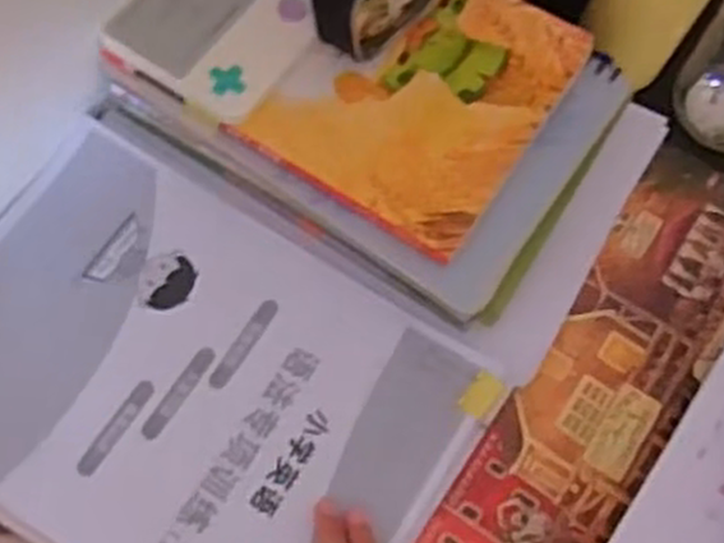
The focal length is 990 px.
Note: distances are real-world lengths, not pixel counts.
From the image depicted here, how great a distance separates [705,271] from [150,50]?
0.356m

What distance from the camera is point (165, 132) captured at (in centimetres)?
58.8

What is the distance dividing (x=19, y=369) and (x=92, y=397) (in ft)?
0.142

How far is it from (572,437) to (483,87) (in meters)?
0.204

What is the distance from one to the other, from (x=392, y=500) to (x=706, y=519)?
16.5 centimetres

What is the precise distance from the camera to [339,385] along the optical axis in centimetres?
55.0

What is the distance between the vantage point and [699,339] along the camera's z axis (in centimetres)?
59.4

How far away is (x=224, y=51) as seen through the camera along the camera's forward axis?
555 millimetres

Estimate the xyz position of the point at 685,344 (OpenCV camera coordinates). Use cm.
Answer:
(19.0, 4.3, 59.2)

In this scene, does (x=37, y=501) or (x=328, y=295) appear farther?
(x=328, y=295)

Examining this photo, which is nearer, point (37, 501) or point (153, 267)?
point (37, 501)

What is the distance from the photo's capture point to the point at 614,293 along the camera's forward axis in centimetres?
60.3

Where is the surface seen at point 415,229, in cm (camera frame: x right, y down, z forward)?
(2.8, -2.3, 53.3)

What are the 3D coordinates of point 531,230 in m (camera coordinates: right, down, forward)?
(0.096, -0.023, 0.566)

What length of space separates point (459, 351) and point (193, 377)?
148 mm

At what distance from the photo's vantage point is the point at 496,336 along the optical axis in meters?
0.562

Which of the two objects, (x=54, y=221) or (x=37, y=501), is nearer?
(x=37, y=501)

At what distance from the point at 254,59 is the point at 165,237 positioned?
11.6 cm

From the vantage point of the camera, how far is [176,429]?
0.535 meters

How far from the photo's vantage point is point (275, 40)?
558 mm

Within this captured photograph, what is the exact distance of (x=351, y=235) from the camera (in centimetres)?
54.3
